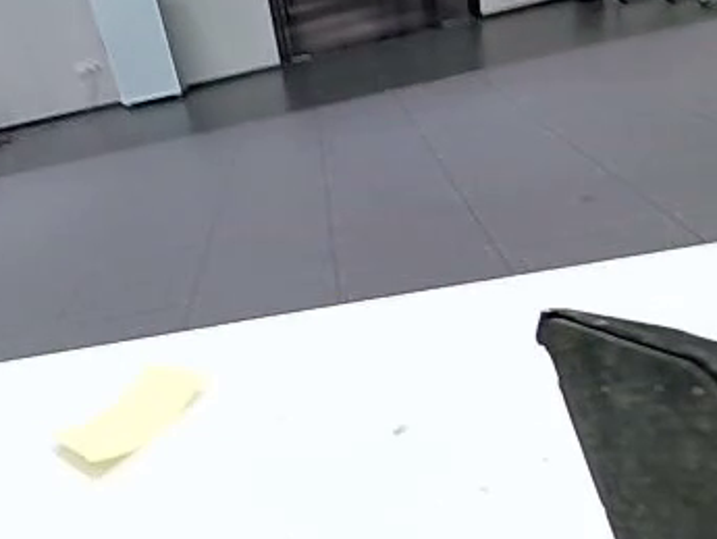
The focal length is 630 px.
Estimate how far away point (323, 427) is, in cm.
34.9
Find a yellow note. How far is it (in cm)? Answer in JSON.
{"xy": [163, 394], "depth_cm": 41.6}
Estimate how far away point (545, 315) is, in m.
0.095
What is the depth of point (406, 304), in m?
0.449
